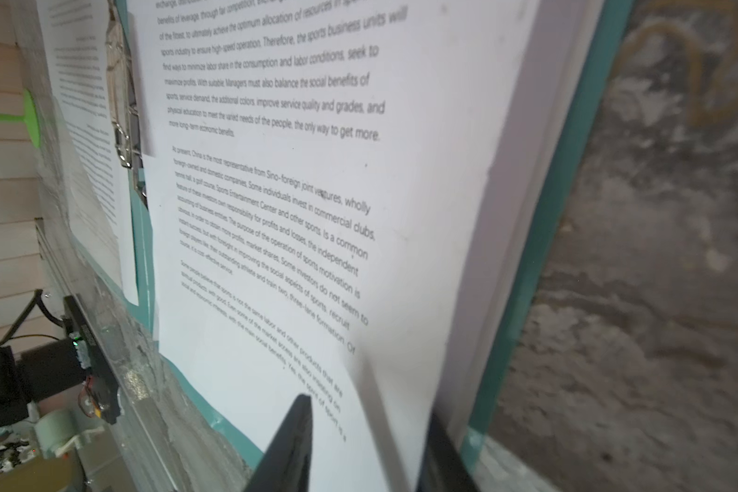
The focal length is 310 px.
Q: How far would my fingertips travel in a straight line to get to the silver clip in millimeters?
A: 218 mm
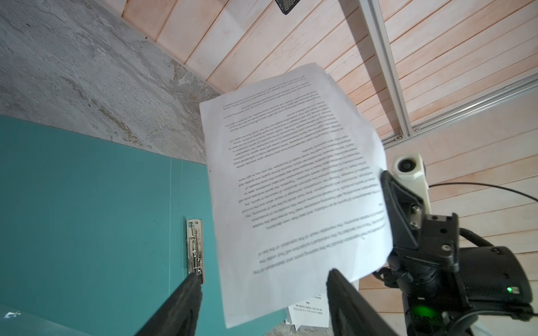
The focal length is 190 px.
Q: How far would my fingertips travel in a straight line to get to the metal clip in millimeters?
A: 264 mm
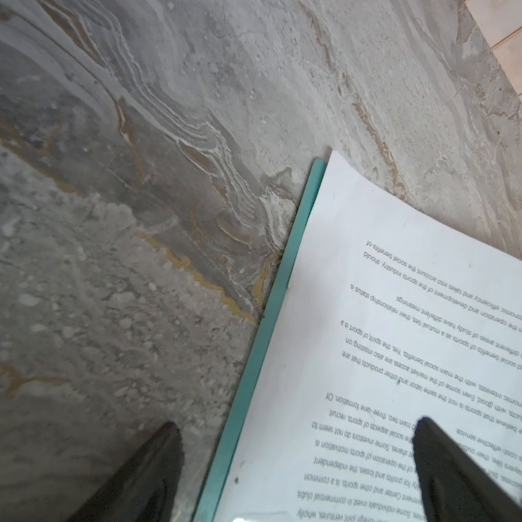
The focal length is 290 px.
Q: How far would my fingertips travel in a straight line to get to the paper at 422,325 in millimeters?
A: 115 mm
